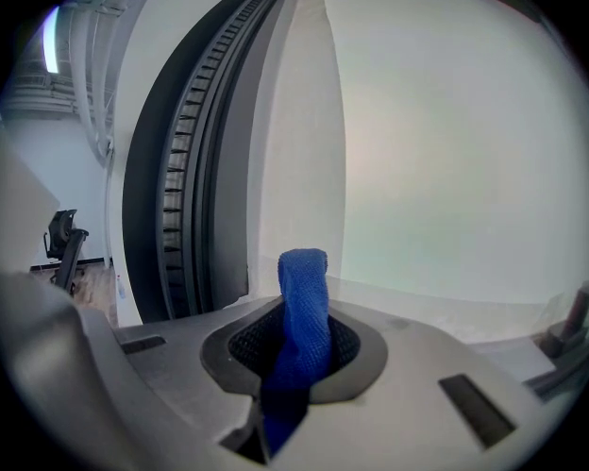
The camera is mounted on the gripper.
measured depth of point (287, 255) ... 9.5 centimeters
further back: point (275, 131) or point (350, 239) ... point (275, 131)
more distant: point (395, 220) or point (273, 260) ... point (273, 260)
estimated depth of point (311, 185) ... 11.4 centimeters
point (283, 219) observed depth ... 12.9 centimeters
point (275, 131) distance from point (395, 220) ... 13.7 centimeters
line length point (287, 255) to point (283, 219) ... 4.5 centimeters
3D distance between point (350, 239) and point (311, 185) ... 5.5 centimeters
